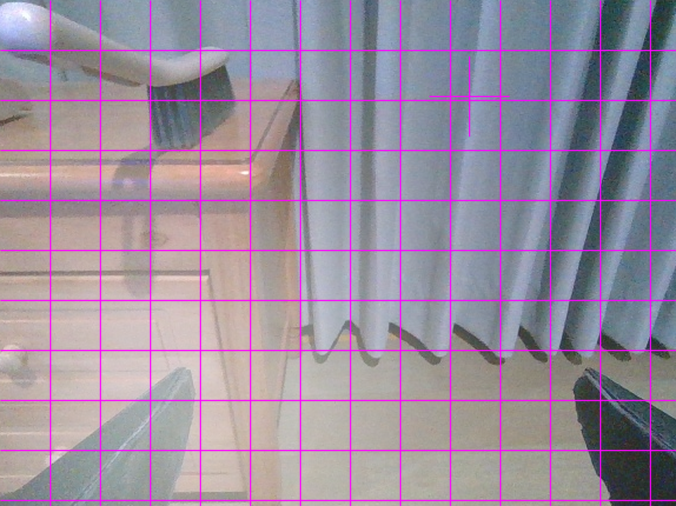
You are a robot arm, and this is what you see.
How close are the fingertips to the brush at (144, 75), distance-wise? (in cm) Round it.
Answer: Approx. 32cm.
